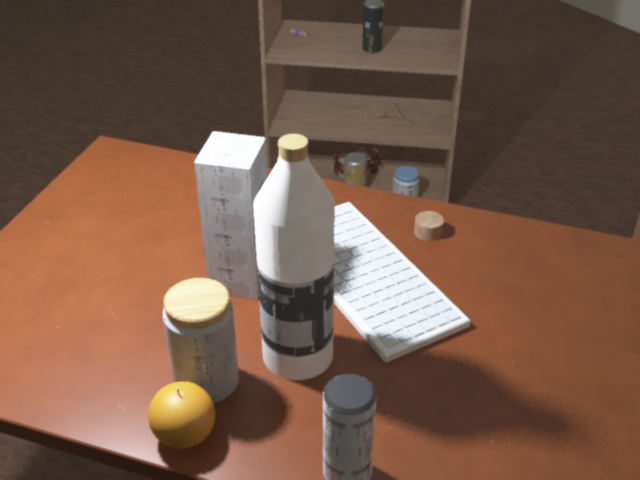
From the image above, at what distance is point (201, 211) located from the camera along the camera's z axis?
1085mm

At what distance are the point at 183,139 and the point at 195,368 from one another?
76.51 inches

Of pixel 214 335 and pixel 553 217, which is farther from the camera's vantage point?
pixel 553 217

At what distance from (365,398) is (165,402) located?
0.753 ft

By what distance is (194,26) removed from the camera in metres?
3.518

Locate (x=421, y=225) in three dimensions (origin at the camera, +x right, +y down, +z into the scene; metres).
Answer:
(0.147, -0.021, 1.250)

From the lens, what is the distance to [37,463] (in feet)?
5.949

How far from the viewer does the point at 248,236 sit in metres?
1.094

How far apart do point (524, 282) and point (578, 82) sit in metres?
2.156

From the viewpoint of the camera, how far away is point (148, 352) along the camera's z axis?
108.2 centimetres

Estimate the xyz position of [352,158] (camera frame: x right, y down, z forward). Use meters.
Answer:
(0.094, -0.236, 2.496)

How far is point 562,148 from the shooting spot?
2786mm

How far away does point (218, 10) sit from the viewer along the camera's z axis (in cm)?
364.4

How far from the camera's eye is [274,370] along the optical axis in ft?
3.445

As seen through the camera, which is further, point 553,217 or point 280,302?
point 553,217

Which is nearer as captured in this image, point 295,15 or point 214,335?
point 214,335

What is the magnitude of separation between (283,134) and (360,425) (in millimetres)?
1636
